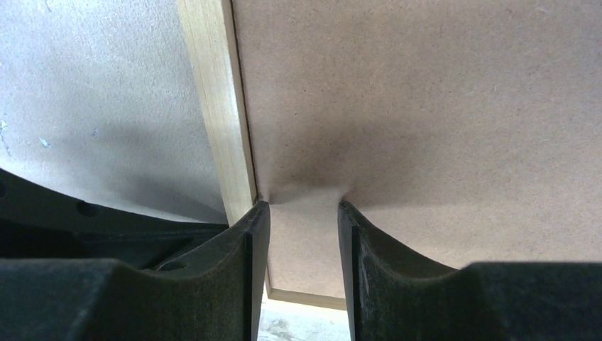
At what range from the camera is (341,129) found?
128mm

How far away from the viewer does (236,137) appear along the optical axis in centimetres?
13.3

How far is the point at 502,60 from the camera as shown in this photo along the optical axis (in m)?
0.101

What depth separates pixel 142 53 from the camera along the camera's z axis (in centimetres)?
12.4

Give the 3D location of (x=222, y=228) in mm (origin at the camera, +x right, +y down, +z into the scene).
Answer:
(-47, 29, 170)

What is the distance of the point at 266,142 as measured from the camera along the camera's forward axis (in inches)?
5.45

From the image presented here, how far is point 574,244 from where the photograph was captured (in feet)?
0.475

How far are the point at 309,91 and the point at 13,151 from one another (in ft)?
0.589

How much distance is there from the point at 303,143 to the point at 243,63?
1.60 inches

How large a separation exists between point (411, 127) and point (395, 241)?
0.050 meters

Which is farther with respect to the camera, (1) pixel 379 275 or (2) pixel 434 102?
(2) pixel 434 102

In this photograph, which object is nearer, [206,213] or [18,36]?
[18,36]

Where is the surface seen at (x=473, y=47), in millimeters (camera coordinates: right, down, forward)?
(55, -42, 100)

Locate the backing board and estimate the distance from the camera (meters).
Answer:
[426,92], 0.112 meters

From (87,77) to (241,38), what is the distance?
79 millimetres

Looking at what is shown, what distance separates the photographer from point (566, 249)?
5.80 inches

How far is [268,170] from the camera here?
0.149m

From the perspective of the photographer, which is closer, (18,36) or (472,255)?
(18,36)
